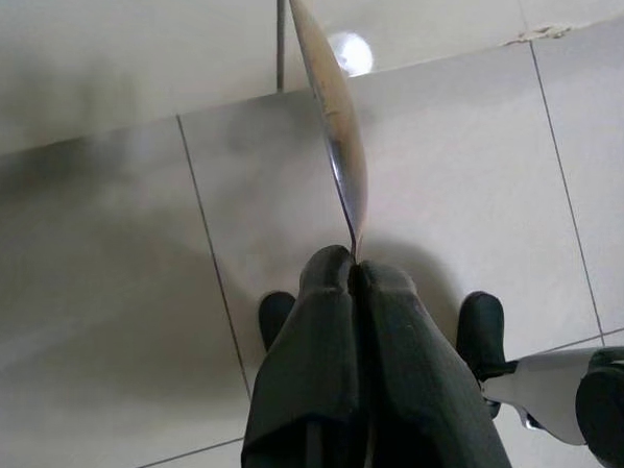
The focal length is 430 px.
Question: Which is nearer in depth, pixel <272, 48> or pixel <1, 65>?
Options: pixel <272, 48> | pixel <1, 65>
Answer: pixel <1, 65>

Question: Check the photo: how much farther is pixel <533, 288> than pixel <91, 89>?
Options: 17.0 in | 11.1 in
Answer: 11.1 in

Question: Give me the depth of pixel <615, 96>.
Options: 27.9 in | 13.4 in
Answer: 27.9 in

